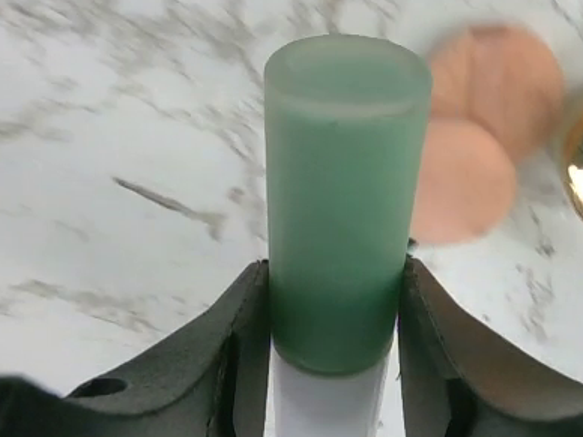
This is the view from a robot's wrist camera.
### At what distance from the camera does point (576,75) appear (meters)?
0.227

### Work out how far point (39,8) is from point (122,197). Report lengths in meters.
0.099

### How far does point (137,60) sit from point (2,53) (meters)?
0.074

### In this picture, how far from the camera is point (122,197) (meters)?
0.314

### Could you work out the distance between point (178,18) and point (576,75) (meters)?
0.175

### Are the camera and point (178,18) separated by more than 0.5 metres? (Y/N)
N.

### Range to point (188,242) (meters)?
0.313

